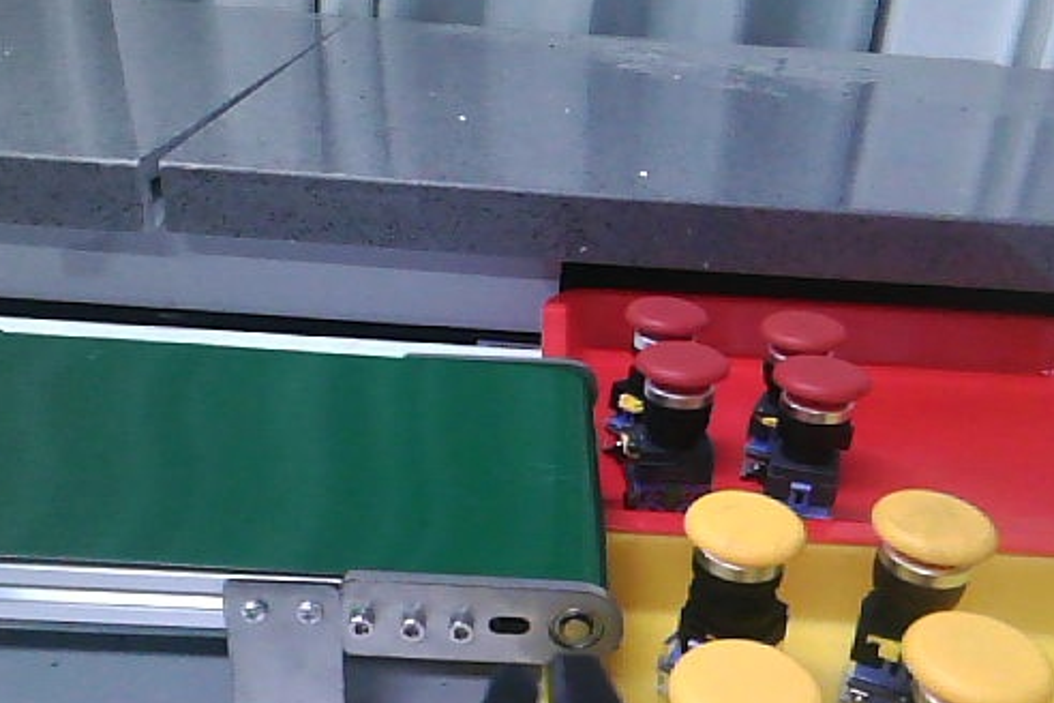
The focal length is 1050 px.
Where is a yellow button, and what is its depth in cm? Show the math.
Pixel: (746, 695)
Endpoints: (669, 697), (819, 697)
Size in pixels = 819 - 669 = 150 px
Physical size ≈ 3.6 cm
Depth = focal length · physical size / size in pixels = 1050 · 3.6 / 150 = 25.2 cm
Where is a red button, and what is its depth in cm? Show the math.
Pixel: (684, 367)
Endpoints: (637, 367), (729, 367)
Size in pixels = 729 - 637 = 92 px
Physical size ≈ 3.7 cm
Depth = focal length · physical size / size in pixels = 1050 · 3.7 / 92 = 42.2 cm
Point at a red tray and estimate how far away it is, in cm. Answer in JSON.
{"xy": [1035, 416], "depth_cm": 57.1}
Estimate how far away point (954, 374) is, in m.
0.61
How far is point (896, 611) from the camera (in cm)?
34.2
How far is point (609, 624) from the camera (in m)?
0.31
